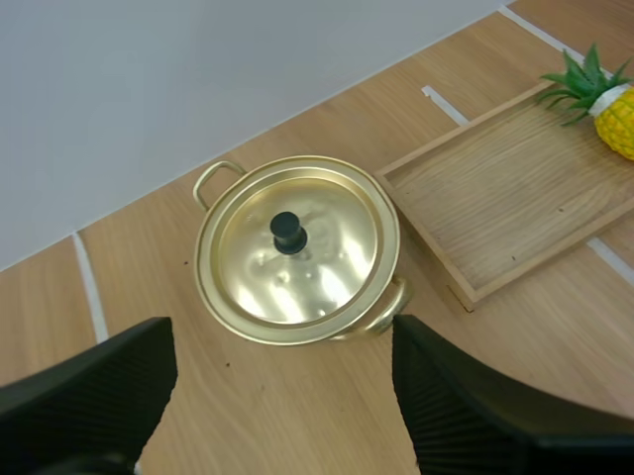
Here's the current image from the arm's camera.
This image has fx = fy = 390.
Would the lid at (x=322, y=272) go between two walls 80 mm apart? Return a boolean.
false
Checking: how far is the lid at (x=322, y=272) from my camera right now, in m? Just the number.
0.30
